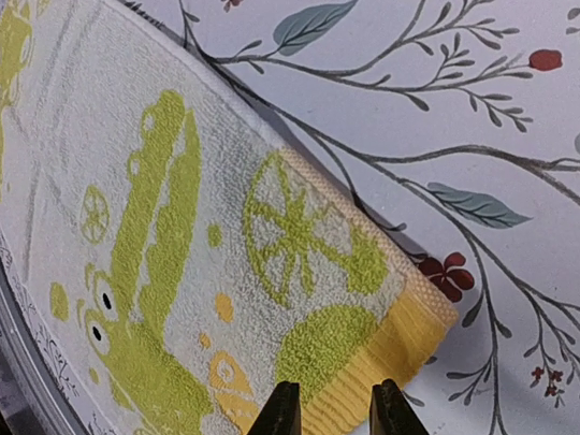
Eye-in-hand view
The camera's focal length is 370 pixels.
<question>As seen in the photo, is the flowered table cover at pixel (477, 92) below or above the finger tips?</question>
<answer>above</answer>
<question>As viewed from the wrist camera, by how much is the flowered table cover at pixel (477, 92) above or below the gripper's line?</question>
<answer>up: 7.7 centimeters</answer>
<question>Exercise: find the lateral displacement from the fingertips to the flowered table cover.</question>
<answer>right: 3.9 centimeters</answer>
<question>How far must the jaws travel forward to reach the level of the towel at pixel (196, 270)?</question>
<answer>about 5.4 centimeters</answer>
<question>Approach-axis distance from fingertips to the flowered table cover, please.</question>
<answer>about 3.5 centimeters</answer>
